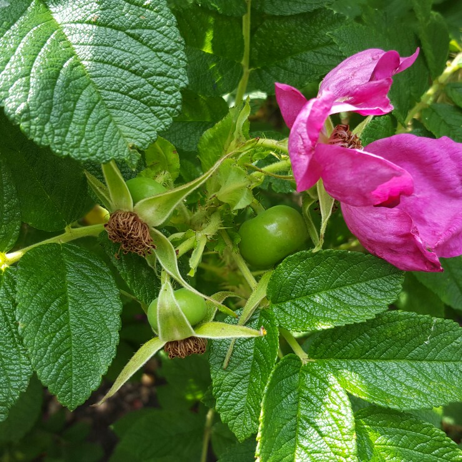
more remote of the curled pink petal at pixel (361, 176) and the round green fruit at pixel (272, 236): round green fruit
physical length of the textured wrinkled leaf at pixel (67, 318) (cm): 4.4
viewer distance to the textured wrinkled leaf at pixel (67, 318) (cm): 22.4
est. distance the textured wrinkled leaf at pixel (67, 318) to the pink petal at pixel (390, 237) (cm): 9.0
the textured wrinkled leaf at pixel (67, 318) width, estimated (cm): 2.7
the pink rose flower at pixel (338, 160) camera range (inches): 8.1
